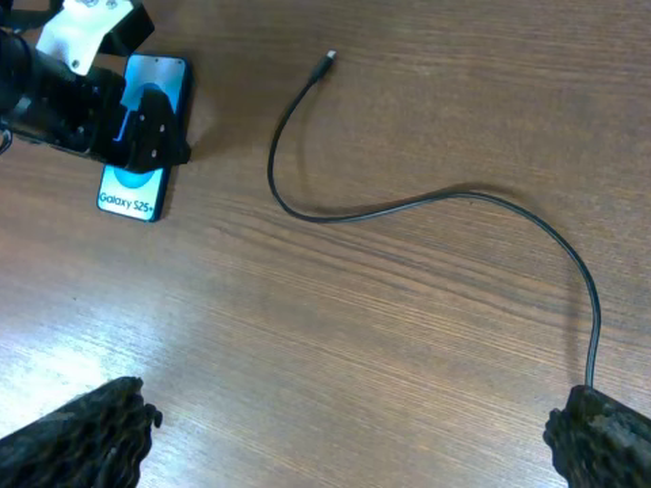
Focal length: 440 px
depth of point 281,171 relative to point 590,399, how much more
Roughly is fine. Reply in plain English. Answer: About 31 cm further away.
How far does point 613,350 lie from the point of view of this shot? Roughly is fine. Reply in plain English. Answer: I'd say 29 cm.
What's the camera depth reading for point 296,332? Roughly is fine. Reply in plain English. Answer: Looks like 38 cm.
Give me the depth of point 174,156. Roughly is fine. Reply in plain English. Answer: I'd say 40 cm.
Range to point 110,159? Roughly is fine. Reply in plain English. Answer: About 35 cm.
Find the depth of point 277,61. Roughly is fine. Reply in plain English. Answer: Maybe 40 cm.
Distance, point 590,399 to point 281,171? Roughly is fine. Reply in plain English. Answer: 33 cm
